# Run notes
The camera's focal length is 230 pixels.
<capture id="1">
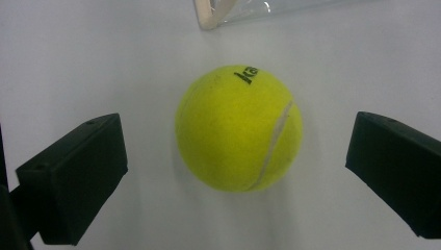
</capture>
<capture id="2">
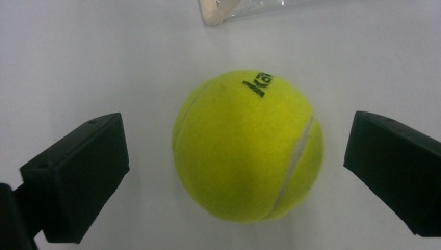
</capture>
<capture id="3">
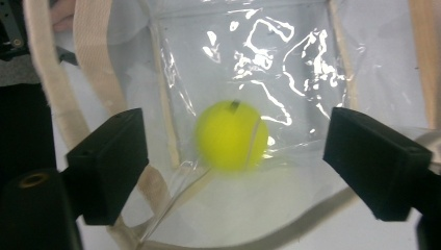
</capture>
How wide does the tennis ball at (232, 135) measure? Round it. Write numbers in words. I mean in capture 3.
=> ten centimetres
